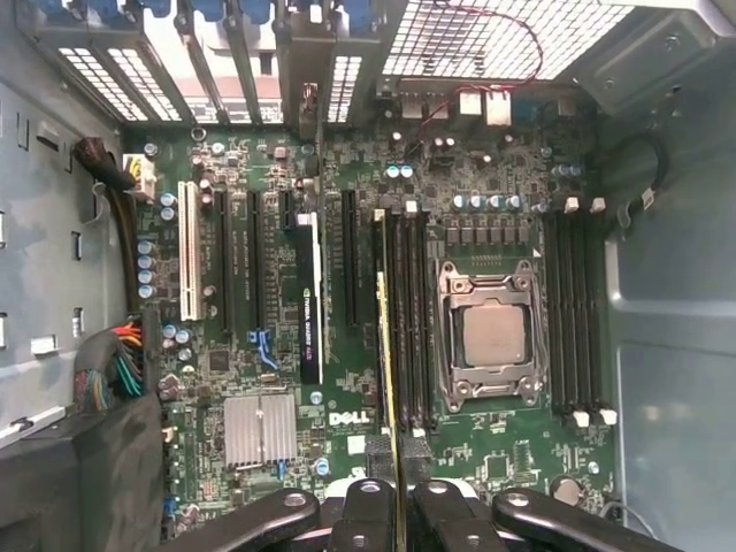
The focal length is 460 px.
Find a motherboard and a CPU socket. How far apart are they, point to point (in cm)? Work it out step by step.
Motherboard: at (269, 230), depth ≈ 29.9 cm
CPU socket: at (489, 345), depth ≈ 31.0 cm
Gap in the image plane ≈ 16.6 cm
Depth gap = 31.0 − 29.9 = 1.1 cm
Distance = √(gap in the image plane² + depth gap²) = √(16.6² + 1.1²) = 16.6 cm
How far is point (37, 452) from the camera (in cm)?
16.1
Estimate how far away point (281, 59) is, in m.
0.215
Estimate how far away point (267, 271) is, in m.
0.298
